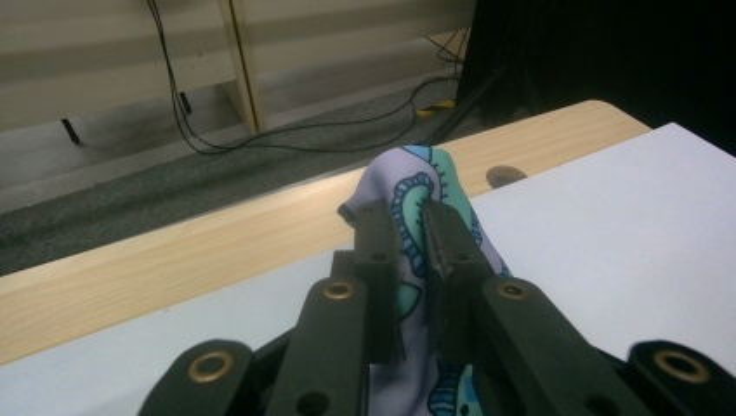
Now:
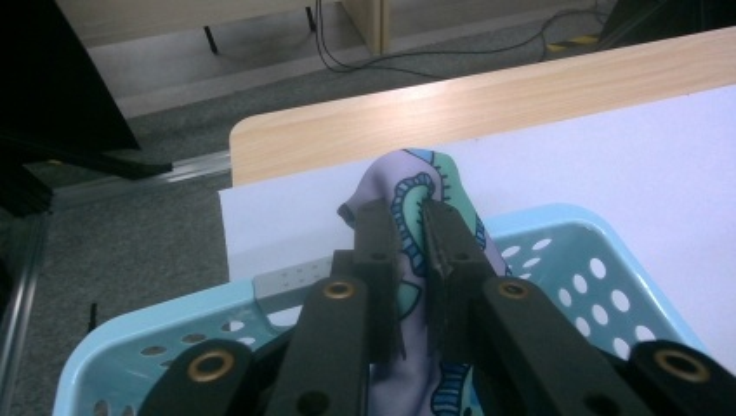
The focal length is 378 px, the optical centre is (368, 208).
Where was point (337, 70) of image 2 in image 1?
[210, 152]
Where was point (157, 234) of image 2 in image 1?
out of view
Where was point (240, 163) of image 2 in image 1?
out of view
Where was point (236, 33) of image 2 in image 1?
[105, 120]
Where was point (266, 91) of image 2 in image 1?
[133, 180]
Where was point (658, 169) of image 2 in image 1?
hidden
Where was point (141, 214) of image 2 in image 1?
out of view
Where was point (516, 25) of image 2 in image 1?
[388, 94]
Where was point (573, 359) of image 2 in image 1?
on the gripper
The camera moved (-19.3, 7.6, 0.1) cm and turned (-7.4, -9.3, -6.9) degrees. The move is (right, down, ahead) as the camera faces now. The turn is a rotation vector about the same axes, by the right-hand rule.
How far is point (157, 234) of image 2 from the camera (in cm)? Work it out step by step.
Same point in image 1: out of view, so can't triangulate
Estimated depth: about 101.3 cm
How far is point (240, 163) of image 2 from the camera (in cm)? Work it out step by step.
Same point in image 1: out of view, so can't triangulate
Estimated depth: about 31.6 cm
